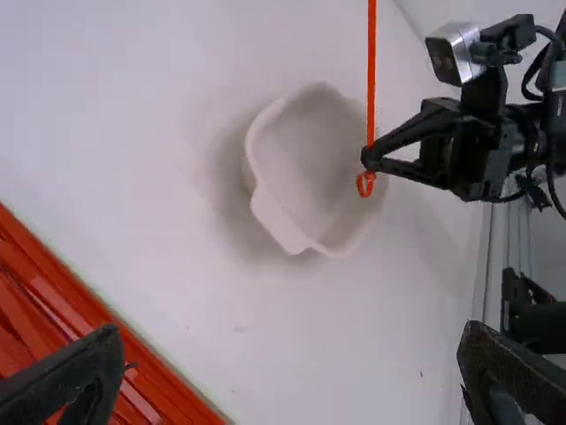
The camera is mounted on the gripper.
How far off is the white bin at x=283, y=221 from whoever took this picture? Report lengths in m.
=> 0.266 m
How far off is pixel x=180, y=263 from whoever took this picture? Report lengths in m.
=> 0.246 m
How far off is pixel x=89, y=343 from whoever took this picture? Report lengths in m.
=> 0.080 m
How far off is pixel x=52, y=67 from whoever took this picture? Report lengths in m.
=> 0.235 m
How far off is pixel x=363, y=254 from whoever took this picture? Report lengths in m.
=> 0.384 m
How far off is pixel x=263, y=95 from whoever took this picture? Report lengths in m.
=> 0.370 m
